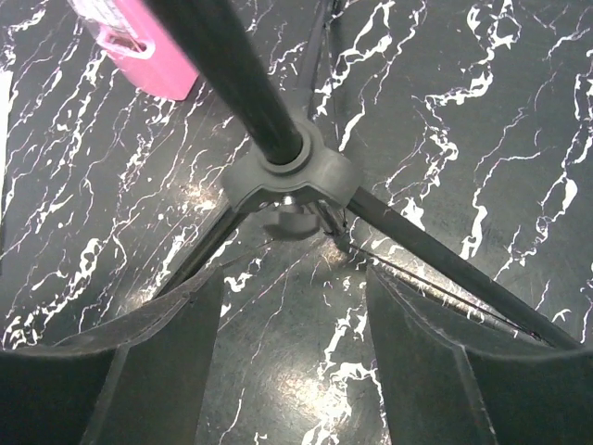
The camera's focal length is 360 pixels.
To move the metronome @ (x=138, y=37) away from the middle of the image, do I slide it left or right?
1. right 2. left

2. left

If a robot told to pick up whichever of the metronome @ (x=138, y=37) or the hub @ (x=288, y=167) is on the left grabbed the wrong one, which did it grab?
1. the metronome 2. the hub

2. the hub

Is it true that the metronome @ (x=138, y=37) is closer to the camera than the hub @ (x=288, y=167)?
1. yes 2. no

2. no

